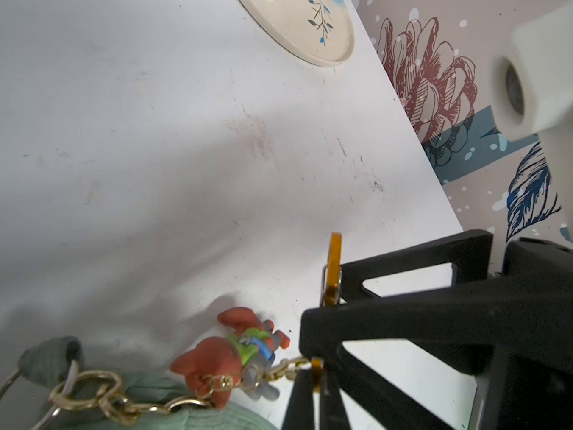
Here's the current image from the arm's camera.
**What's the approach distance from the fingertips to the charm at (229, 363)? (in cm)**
3.0

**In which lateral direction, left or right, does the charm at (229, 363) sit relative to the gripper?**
left

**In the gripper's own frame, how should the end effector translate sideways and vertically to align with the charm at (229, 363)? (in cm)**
left 4.2, then down 2.8

